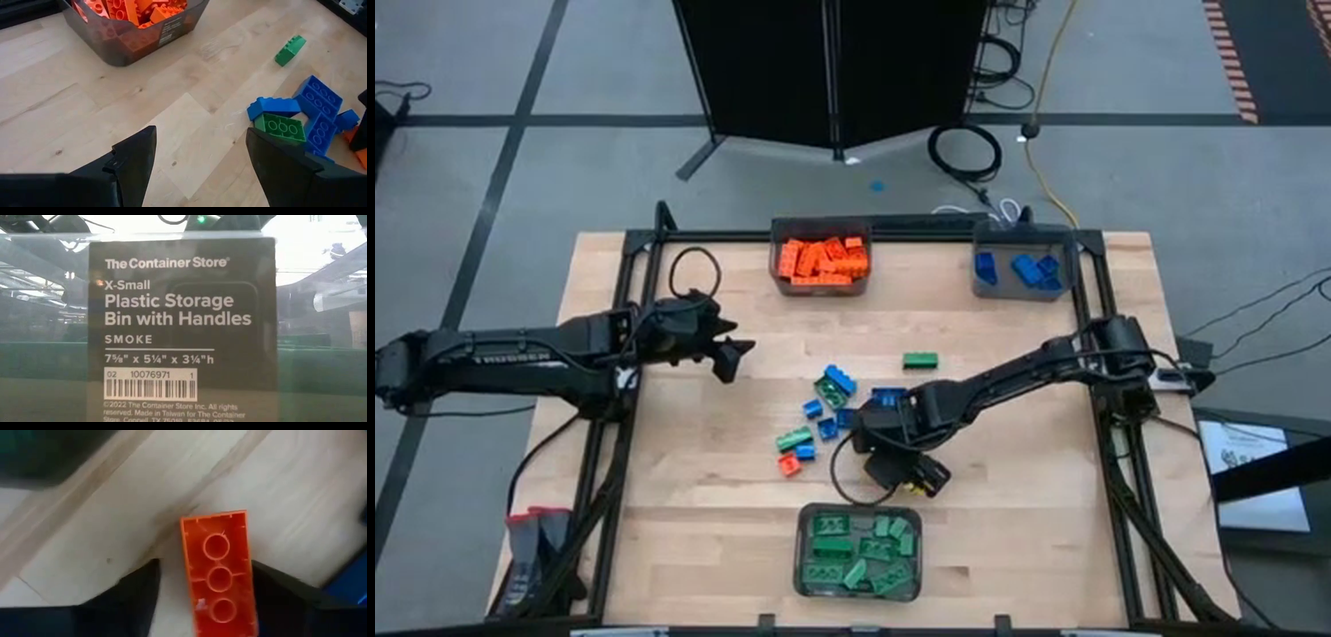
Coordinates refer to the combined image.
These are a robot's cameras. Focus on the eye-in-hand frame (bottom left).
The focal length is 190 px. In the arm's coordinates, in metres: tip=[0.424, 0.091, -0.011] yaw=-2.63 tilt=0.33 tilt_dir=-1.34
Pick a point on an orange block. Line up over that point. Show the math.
Orange block: at (218, 572)
Going straight down, the gripper lands at: (201, 566)
Gap right in the picture ≈ 0.002 m
Gap up in the picture ≈ 0.003 m
Picture right, in the arm's axes = (cos(yaw), sin(yaw)) = (cos(-2.63), sin(-2.63)) = (-0.872, -0.490)
Picture up, in the arm's axes = (-sin(yaw), cos(yaw)) = (0.490, -0.872)
Move = gap right × picture right + gap up × picture up = 0.002 × (-0.872, -0.490) + 0.003 × (0.490, -0.872) = (0.000, -0.004) m
Goal = tip + move = (0.424, 0.091) + (0.000, -0.004) = (0.424, 0.087) m
Length of the move = √(0.000² + (-0.004)²) = 0.004 m
Already lined up (within 0.02 m)? 0.004 < 0.02, so yes
